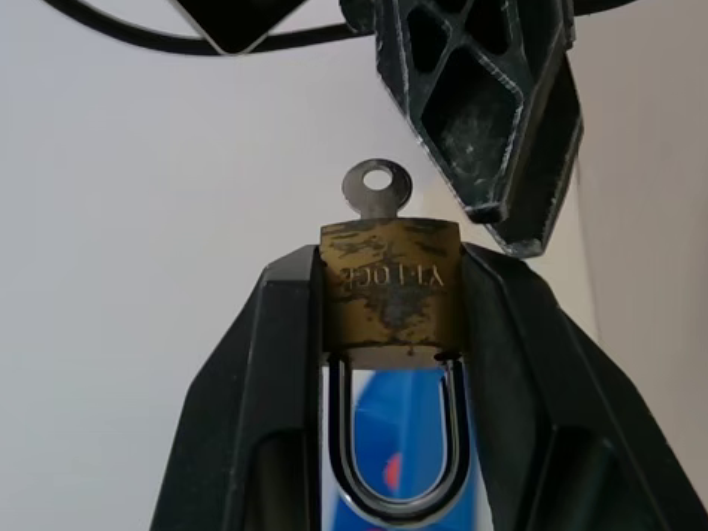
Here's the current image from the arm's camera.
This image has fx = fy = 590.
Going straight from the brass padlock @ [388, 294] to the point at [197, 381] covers 33 mm.
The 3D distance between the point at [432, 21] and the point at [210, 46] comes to 122 mm.
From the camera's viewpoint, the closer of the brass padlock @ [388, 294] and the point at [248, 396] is the point at [248, 396].
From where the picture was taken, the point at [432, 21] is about 80 mm away.
